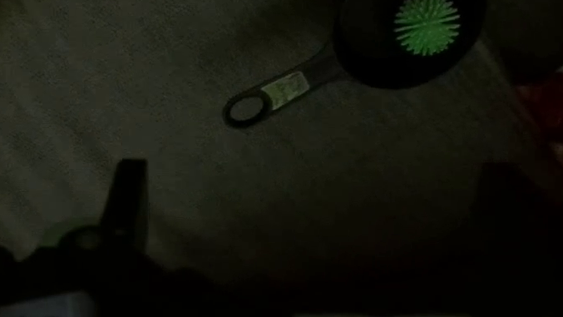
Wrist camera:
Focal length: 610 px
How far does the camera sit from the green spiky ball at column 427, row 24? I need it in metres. Approx. 0.384 metres.
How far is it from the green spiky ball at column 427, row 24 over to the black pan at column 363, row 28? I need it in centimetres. Approx. 3.9 centimetres.
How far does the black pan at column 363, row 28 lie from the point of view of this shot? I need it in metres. Approx. 0.400 metres.
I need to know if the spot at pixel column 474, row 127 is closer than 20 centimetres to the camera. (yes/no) No.
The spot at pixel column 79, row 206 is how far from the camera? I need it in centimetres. Approx. 46.1 centimetres.
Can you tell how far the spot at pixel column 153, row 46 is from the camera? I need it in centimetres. Approx. 40.8 centimetres.
